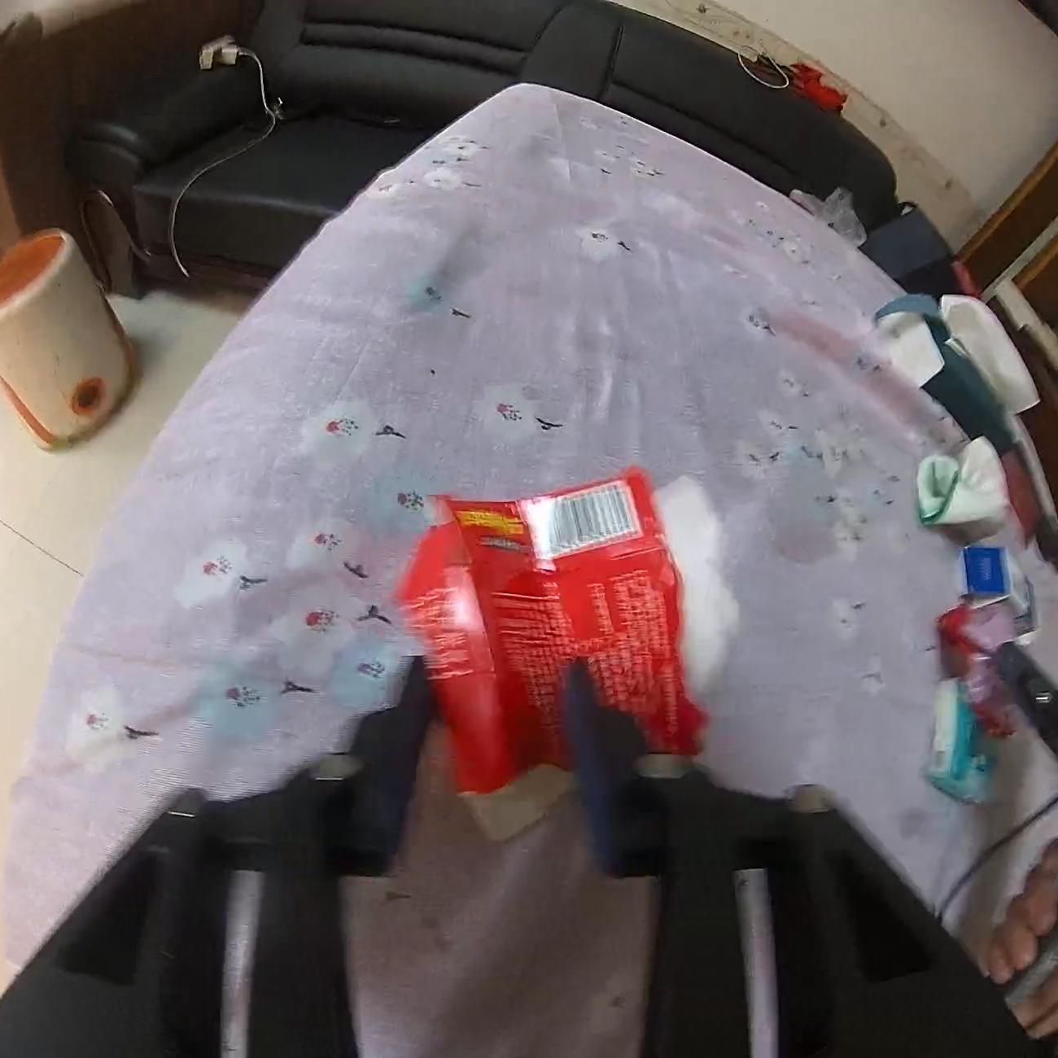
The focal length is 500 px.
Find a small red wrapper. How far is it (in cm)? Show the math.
Location: (513, 589)
Endpoints: (426, 652), (678, 605)
Size in the image = √((678 - 426)² + (652 - 605)²) = 256 px
Actual size ≈ 6.4 cm
Depth = focal length × actual size / size in the image = 500 × 6.4 / 256 = 12.5 cm
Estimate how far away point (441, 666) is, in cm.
11.3
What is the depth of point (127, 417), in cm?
82.6
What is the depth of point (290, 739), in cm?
11.1
